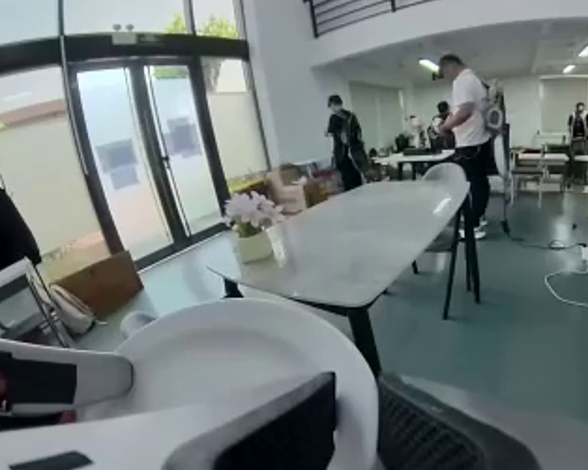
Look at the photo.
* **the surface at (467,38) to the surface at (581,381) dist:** 16.4 feet.
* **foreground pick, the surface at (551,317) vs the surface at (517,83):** The surface at (551,317).
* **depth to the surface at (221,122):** 13.0 feet.
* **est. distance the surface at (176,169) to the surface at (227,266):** 10.1 feet.
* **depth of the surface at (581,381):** 2.3 feet.
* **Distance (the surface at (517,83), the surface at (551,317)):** 21.8 feet.
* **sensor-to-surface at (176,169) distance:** 11.5 feet.
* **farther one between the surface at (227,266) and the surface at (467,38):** The surface at (467,38).
